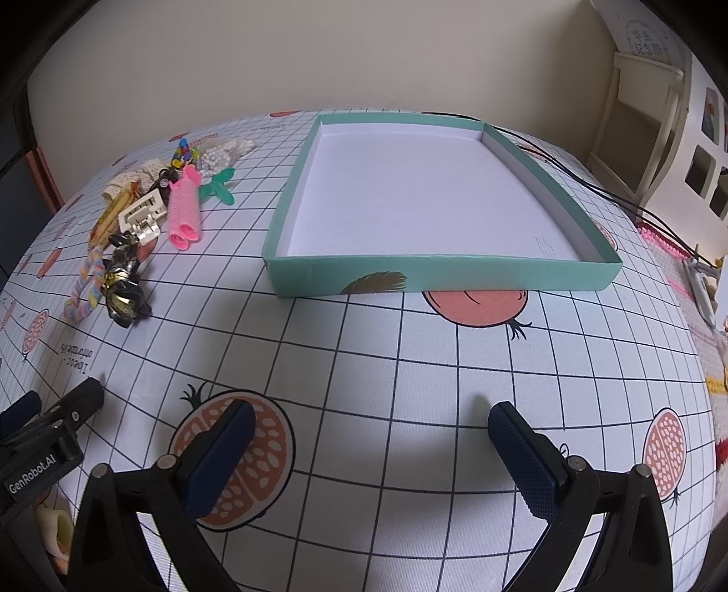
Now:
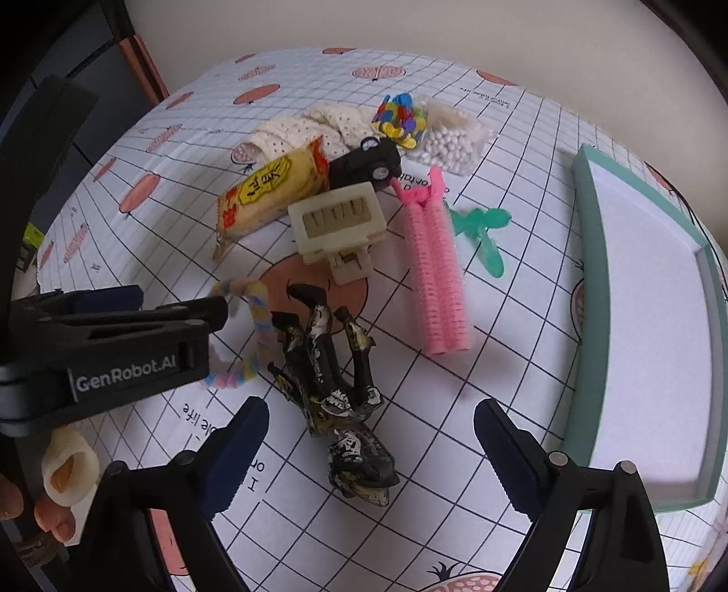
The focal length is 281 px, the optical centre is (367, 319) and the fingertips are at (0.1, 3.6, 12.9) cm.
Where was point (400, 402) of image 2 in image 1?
[163, 279]
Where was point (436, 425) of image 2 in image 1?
[181, 282]
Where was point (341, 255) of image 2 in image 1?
[139, 224]
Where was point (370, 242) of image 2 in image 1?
[157, 215]
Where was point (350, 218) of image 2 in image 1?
[146, 208]
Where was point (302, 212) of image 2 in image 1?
[124, 214]
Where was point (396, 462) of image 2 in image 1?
[154, 308]
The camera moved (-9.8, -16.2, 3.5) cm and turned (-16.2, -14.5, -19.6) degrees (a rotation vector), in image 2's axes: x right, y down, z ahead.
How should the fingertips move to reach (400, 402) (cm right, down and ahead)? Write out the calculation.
Same point in image 1: (163, 279)
Lens distortion: too large to triangulate
Depth by eye ≈ 13.9 cm
Right of the camera = (x - centre x) × depth / focal length = (400 - 367) × 13.9 / 281 = 1.6 cm
Down from the camera = (y - centre y) × depth / focal length = (402 - 319) × 13.9 / 281 = 4.1 cm
From the fingertips = (right, down, depth) - fingertips = (1.6, 4.1, 13.9) - (0.1, 3.6, 12.9) = (1.5, 0.5, 1.0) cm
Would the fingertips close on that exact spot? maybe
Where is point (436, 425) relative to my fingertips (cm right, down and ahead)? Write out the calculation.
Same point in image 1: (181, 282)
Lens distortion: too large to triangulate
Depth by eye ≈ 13.4 cm
Right of the camera ≈ 3.5 cm
Down from the camera ≈ 5.4 cm
From the fingertips = (right, down, depth) - fingertips = (3.5, 5.4, 13.4) - (0.1, 3.6, 12.9) = (3.4, 1.8, 0.5) cm
Would the fingertips close on that exact spot? no
